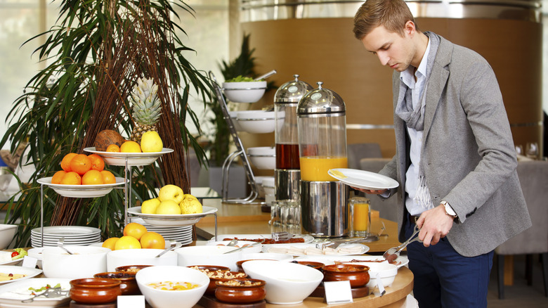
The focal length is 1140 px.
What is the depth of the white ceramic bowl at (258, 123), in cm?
510.6
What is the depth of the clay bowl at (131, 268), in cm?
317.6
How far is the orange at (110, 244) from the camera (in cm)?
340.3
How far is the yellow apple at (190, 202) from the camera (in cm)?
354.3
